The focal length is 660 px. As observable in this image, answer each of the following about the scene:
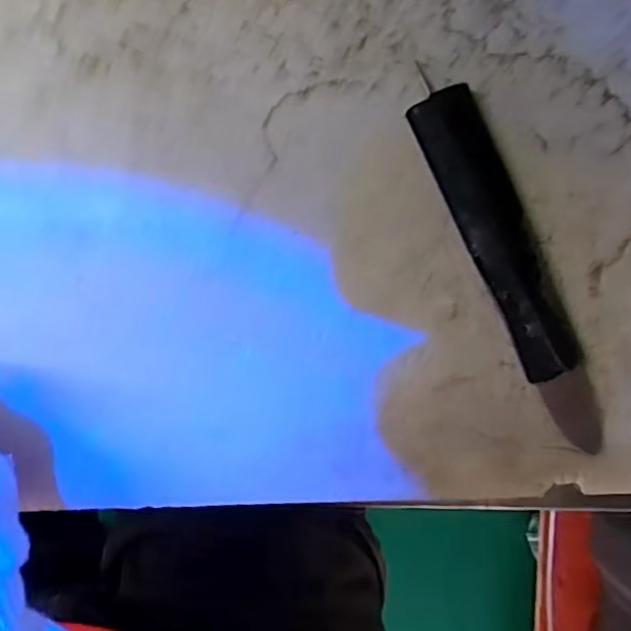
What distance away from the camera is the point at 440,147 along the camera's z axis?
278 millimetres

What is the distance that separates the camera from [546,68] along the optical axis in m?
0.29

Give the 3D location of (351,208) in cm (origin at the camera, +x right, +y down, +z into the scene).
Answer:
(1.6, -4.7, 28.7)

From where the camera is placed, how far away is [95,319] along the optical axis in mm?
280

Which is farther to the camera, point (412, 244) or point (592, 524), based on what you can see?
point (592, 524)

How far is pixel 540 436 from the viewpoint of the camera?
29.3 centimetres

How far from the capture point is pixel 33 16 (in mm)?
272

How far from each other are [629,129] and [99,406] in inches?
10.30

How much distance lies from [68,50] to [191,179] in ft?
0.24

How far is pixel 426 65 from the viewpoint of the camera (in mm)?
286

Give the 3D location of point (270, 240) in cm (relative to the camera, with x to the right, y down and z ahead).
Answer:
(-2.0, -3.2, 28.4)

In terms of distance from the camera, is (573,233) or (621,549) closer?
(573,233)

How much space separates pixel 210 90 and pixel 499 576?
94.7 cm

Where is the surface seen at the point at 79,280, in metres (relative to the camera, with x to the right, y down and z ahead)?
(-0.100, -0.015, 0.279)

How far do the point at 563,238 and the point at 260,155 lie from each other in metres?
0.14

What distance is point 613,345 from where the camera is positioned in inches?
11.55

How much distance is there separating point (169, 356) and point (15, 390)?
0.215ft

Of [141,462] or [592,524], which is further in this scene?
[592,524]

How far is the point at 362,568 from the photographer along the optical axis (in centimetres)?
44.6

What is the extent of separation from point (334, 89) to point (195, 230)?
0.09 m

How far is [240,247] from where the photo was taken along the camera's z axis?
283 millimetres
